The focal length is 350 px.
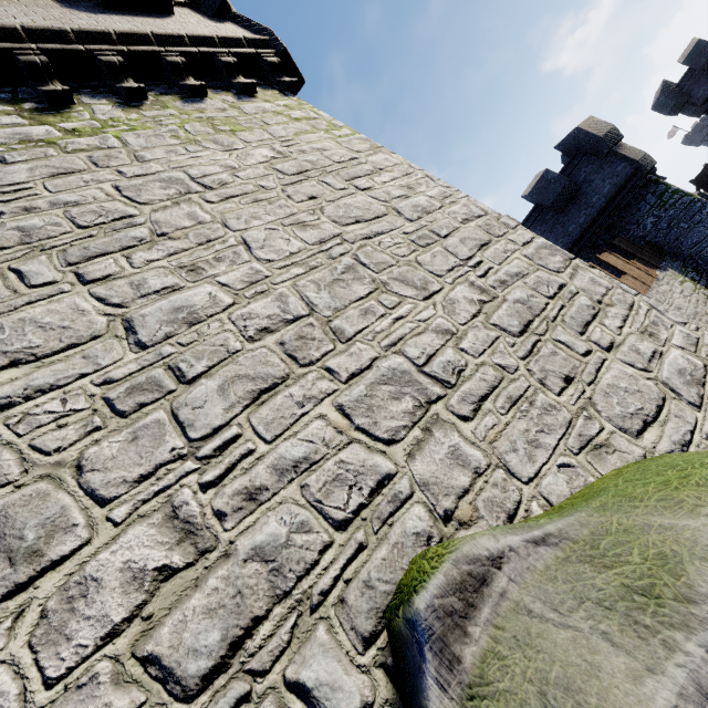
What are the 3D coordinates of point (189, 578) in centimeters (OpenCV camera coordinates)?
(-84, 115, 182)

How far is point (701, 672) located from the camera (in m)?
1.19

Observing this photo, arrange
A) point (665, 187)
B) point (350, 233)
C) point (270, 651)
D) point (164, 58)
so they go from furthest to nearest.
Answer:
point (665, 187) > point (164, 58) > point (350, 233) > point (270, 651)

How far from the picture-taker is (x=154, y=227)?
11.7 feet

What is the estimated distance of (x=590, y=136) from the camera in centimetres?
1591

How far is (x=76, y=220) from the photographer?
11.2ft

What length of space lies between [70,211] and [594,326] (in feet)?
18.2

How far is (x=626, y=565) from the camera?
5.12ft

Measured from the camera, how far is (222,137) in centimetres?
516

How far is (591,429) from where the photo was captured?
2.96 metres

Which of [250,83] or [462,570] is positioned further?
[250,83]

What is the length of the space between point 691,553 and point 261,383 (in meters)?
2.48

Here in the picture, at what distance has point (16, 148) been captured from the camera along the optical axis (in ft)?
13.0

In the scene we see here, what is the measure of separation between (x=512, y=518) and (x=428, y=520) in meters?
0.59

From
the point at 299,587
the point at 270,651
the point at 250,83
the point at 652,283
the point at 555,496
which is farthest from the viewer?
the point at 652,283

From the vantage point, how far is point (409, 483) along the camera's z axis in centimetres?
236

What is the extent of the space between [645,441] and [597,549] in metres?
1.83

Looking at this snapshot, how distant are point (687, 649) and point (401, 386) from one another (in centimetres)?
197

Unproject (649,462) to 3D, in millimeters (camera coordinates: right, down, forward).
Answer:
(2162, 796, 2586)

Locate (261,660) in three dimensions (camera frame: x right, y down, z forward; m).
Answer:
(-0.44, 1.45, 1.67)

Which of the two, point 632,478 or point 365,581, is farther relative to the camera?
point 632,478

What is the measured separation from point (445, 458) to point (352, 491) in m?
0.73

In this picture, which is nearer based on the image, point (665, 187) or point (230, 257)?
point (230, 257)
